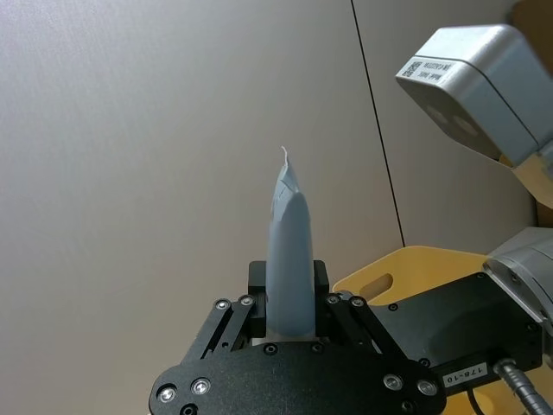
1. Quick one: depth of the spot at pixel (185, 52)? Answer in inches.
16.5 inches
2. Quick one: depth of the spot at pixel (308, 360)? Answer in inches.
4.2 inches
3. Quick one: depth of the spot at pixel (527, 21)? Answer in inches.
27.8 inches
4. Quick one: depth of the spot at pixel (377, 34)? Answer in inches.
22.3 inches
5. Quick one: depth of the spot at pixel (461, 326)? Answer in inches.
6.3 inches
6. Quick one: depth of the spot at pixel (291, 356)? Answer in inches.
4.3 inches
